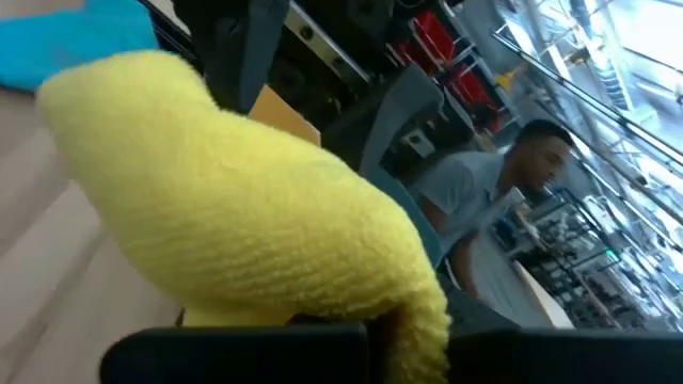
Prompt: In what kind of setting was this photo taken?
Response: The photo was taken in an indoor workspace, such as a laboratory or workshop, with equipment in the background.

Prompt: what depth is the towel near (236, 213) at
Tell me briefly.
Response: About 0.2 feet from the camera.

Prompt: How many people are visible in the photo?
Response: One person

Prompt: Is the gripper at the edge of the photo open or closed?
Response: Partly closed, holding yellow cloth

